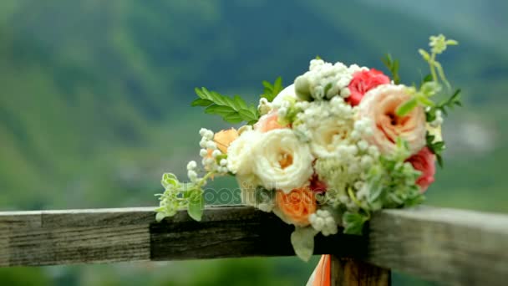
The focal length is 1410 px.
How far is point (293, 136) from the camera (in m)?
1.620
